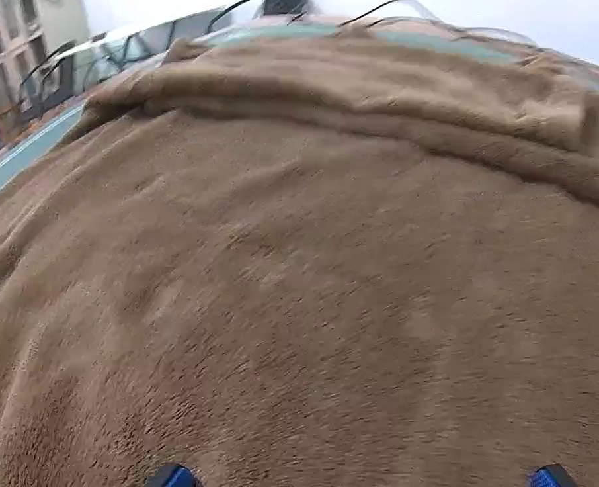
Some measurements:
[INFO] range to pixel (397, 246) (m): 0.17
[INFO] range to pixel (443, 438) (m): 0.11
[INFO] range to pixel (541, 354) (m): 0.12
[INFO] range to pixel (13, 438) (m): 0.11
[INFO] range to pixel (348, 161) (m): 0.23
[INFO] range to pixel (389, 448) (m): 0.11
